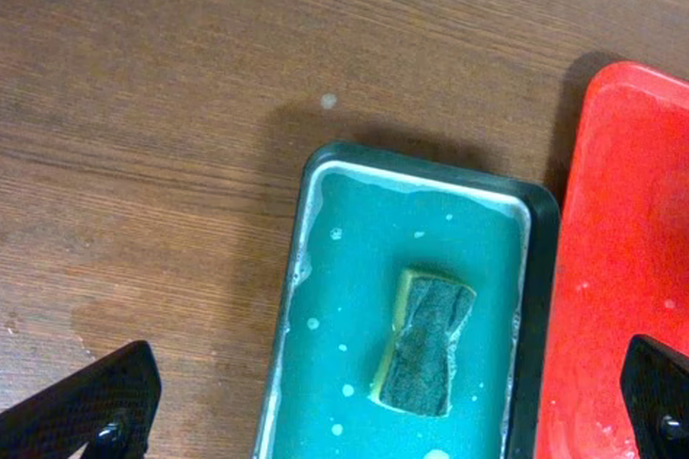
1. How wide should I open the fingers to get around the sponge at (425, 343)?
0.048 m
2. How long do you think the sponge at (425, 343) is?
0.096 m
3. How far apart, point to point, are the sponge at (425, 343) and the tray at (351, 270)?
0.073 m
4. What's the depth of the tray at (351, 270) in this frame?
0.338 m
